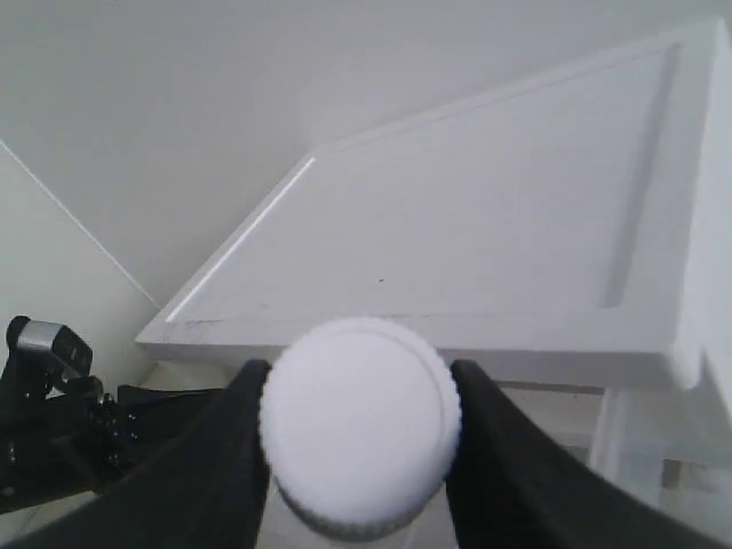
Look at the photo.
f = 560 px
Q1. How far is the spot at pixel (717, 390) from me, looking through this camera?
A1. Its depth is about 20.2 cm.

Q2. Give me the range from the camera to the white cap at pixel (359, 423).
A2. About 9.6 cm.

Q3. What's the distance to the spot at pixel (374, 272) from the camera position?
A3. Approximately 29.9 cm.

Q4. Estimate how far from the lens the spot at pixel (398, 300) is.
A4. Approximately 26.4 cm.

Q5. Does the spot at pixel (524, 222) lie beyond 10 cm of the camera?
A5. Yes.

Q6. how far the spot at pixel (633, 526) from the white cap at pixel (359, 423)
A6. It's about 4.5 cm.

